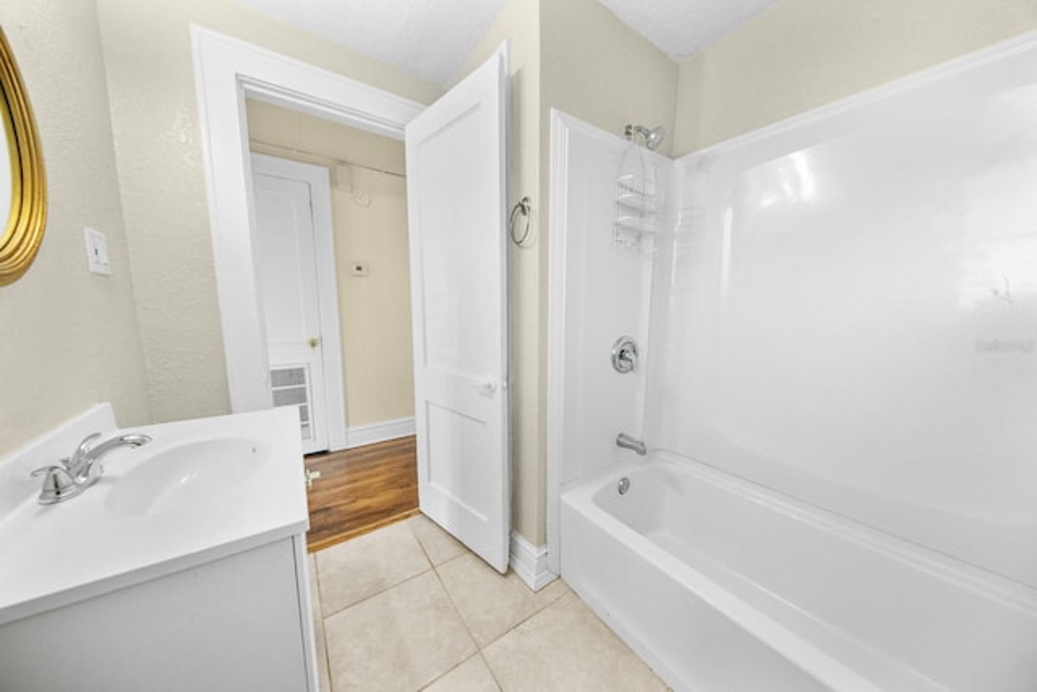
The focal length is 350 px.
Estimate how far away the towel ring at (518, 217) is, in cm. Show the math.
Edges: (523, 196), (519, 247)
Real size ≈ 20.2 cm
Size in pixels = √((523 − 519)² + (247 − 196)²) = 51 px
Distance = focal length × real size ÷ size in pixels = 350 × 20.2 ÷ 51 = 138.6 cm
